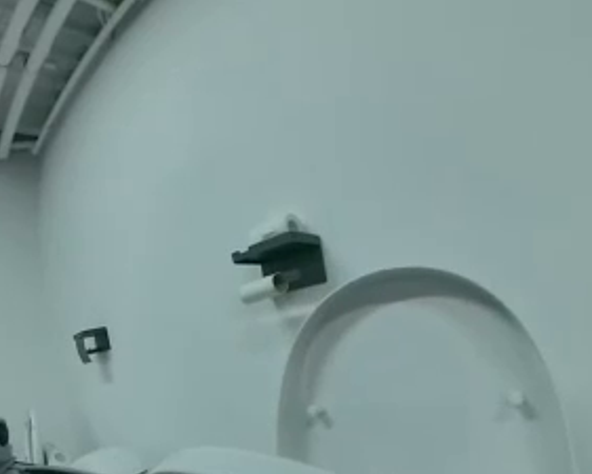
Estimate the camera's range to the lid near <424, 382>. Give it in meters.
0.314m.
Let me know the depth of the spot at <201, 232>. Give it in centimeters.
90.4cm.
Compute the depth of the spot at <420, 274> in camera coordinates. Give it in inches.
13.3in.
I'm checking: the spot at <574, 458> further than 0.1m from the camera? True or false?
True.
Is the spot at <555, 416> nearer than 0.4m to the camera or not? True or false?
True.
